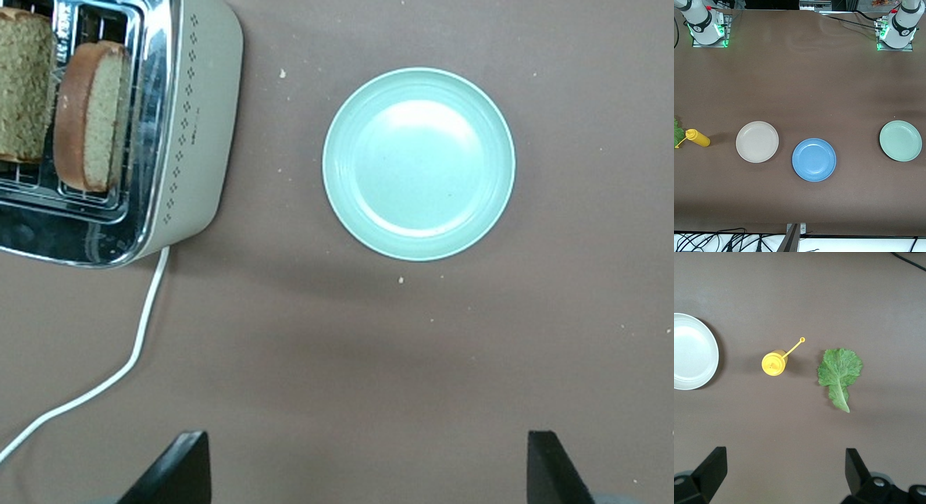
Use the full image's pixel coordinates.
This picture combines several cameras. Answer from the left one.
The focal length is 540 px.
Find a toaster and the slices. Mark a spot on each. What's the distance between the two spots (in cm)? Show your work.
Toaster: pixel (195, 109), depth ≈ 44.4 cm
Slices: pixel (40, 93), depth ≈ 40.5 cm
Difference in the image plane ≈ 10.3 cm
Depth difference = 44.4 - 40.5 = 3.9 cm
Total distance = sqrt(difference in the image plane^2 + depth difference^2) = sqrt(10.3^2 + 3.9^2) = 11.0 cm
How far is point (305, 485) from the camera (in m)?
0.646
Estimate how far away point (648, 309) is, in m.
0.615
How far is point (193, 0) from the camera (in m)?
0.414
